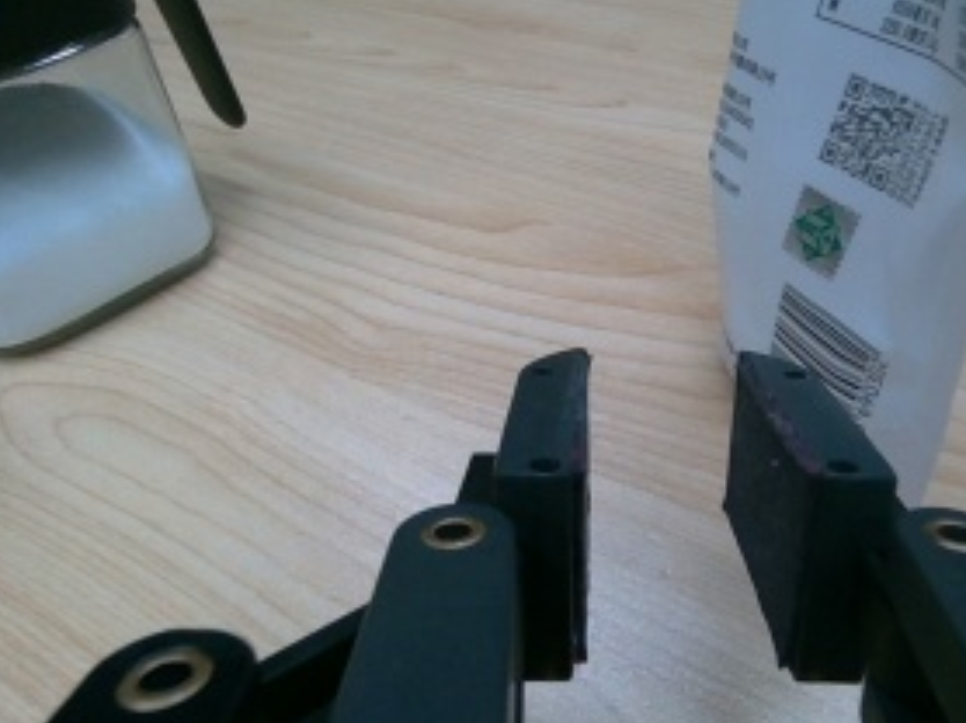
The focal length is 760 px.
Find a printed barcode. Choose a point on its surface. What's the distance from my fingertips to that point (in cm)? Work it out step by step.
Where the fingertips would meet: at (659, 433), depth ~ 11.2 cm
Printed barcode: at (818, 342), depth ~ 13.9 cm
Forward = object depth - fingertip depth = 13.9 - 11.2 = 2.7 cm
Right of the fingertips ~ 3.1 cm
Down from the fingertips ~ -1.5 cm
Total distance = sqrt(forward**2 + right**2 + down**2) = sqrt(2.7**2 + 3.1**2 + (-1.5)**2) = 4.4 cm
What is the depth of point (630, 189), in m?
0.257
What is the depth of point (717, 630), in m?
0.139
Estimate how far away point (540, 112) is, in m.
0.300
